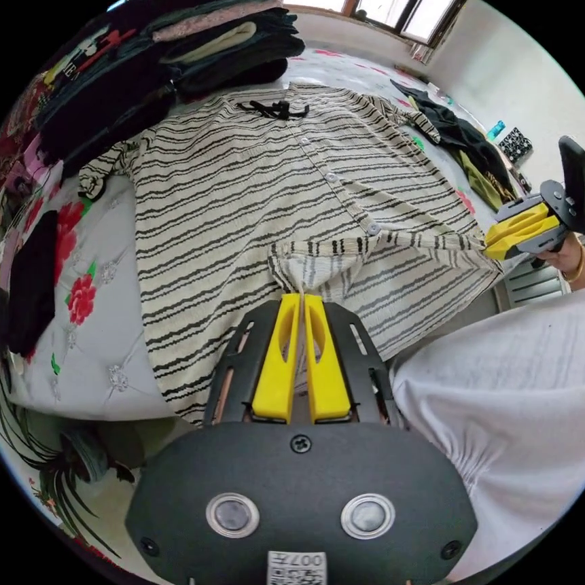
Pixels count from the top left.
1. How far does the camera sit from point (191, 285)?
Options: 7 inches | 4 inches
7 inches
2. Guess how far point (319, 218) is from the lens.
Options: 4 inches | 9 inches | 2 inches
9 inches
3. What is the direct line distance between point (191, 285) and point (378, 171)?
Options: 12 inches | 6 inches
12 inches
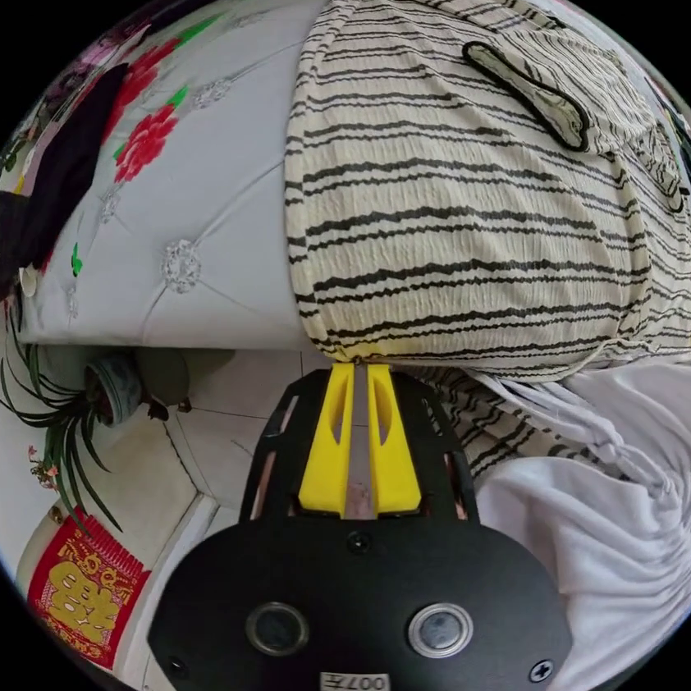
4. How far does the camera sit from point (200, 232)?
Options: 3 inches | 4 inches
4 inches
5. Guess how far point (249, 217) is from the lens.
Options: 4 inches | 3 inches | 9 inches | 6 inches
4 inches
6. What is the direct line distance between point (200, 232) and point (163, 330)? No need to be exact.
3 inches
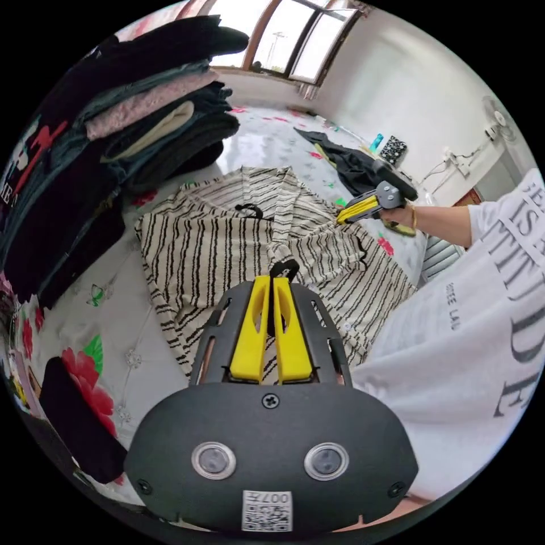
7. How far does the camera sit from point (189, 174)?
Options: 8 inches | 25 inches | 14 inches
14 inches
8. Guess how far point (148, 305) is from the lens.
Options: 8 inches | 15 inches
8 inches
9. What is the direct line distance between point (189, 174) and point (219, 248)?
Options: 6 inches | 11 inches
11 inches
